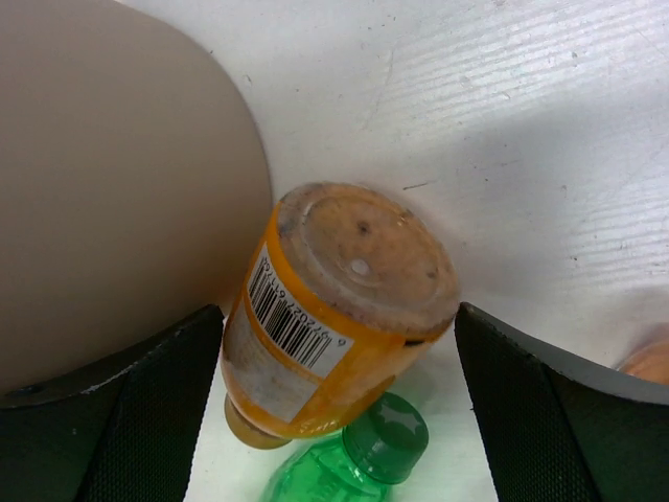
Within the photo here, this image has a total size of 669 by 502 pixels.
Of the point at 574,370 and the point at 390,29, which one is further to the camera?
the point at 390,29

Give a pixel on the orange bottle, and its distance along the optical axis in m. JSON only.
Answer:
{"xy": [335, 314], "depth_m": 0.104}

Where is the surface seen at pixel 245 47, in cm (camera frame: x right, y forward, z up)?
(-4.0, 16.6, 8.6)

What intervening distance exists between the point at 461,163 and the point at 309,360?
90mm

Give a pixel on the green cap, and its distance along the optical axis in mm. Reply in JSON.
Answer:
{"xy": [387, 439], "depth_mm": 154}

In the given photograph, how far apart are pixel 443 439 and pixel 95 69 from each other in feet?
0.624

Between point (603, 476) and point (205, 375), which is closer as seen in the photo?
point (603, 476)

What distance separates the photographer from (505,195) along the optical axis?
0.148 metres

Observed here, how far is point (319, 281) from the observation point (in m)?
0.107

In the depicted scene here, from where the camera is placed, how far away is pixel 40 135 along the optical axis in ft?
0.281

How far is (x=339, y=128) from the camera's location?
0.533ft

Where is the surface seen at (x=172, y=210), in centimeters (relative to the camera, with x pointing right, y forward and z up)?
(-5.1, 12.2, 1.4)

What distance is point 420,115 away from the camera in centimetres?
15.1

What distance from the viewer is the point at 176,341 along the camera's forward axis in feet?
0.354

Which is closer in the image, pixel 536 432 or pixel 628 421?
pixel 628 421

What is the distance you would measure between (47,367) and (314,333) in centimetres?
6.0

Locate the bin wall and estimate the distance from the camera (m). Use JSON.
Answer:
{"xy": [115, 189], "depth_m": 0.102}

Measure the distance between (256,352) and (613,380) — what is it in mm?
90

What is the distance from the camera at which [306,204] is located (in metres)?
0.127

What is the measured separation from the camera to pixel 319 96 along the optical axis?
0.162 metres
